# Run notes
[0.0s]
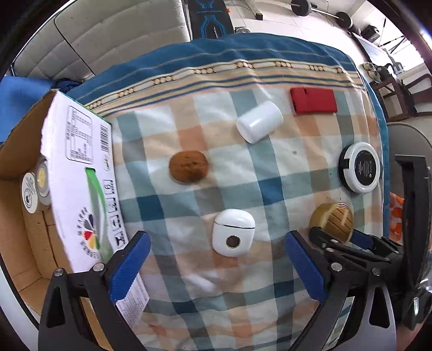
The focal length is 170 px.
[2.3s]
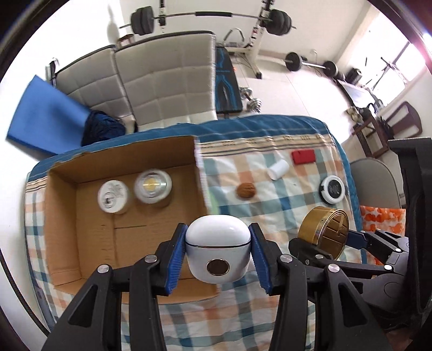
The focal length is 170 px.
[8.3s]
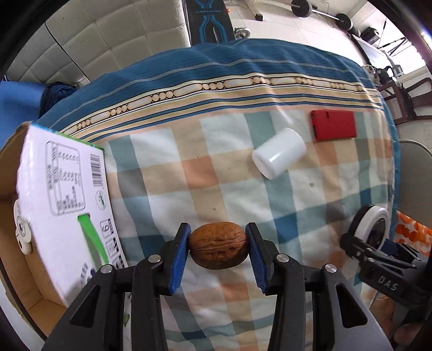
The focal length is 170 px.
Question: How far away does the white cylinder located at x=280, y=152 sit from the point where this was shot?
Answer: about 133 mm

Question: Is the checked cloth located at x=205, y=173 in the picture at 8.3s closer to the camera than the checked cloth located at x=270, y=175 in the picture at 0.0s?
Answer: yes

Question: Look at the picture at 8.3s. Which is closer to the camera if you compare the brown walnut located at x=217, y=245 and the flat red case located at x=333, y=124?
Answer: the brown walnut

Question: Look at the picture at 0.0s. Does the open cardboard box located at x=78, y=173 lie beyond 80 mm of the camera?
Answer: yes

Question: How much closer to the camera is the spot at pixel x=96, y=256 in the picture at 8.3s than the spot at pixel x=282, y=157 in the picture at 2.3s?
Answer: 275 mm

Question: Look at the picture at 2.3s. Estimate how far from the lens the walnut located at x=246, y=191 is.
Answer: about 332 mm

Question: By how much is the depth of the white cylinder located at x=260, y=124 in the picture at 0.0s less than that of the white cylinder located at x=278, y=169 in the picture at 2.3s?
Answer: 189 mm

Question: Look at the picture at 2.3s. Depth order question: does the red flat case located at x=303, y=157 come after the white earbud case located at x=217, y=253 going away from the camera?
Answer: yes

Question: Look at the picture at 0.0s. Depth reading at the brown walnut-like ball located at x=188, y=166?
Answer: about 160 mm

